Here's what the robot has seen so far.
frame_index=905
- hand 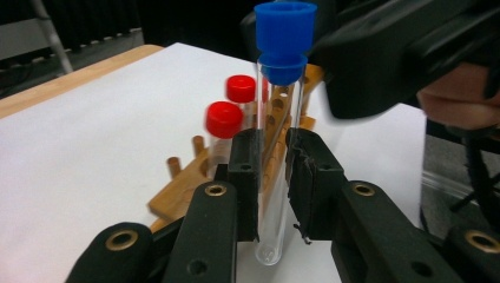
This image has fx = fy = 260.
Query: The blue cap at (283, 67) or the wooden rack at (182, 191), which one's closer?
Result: It's the blue cap.
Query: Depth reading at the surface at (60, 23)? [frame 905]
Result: 181.1 cm, roughly.
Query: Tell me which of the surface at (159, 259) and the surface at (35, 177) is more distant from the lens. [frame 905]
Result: The surface at (35, 177) is the farther one.
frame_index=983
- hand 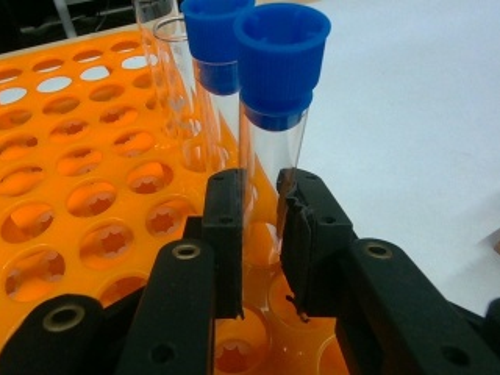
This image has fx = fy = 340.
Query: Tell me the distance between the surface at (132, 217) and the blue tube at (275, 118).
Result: ~7.7 cm
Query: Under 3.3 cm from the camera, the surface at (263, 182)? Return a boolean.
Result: false
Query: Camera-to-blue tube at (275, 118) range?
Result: 5.8 cm, roughly.
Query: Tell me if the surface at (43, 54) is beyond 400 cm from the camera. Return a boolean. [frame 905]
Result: false
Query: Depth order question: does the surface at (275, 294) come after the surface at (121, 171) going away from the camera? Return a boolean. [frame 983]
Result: false
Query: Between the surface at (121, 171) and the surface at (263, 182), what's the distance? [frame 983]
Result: Straight line: 7.9 cm.
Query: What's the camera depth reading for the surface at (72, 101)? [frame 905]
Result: It's 37.7 cm away.
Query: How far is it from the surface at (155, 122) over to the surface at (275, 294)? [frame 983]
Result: My estimate is 9.9 cm.
